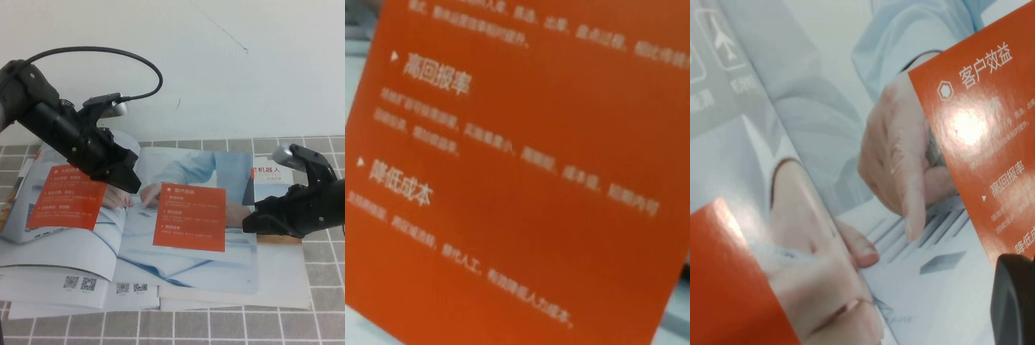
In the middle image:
The straight-line distance between pixel (501, 122) and the orange panel @ (538, 176) is 1.8 cm.
The range from the camera to pixel (501, 122) is 18.5 cm.
The depth offset of pixel (496, 98) relative to pixel (685, 175) is 3.4 cm.
